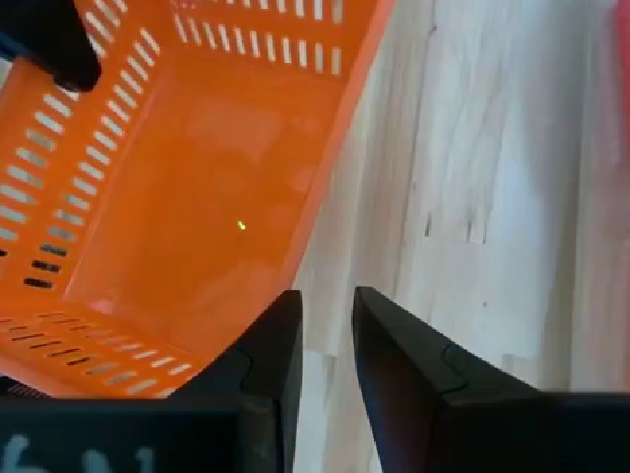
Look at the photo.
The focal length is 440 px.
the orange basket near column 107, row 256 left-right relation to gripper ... left
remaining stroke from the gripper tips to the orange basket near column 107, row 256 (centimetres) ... 7
